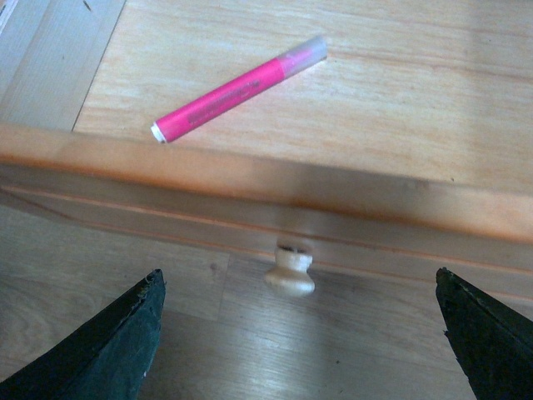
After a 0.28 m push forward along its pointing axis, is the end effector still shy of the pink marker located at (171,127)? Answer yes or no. No
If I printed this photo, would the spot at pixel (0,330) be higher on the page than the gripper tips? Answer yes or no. No
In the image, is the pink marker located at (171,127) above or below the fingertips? Above
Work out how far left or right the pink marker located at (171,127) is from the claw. 6.9 cm left
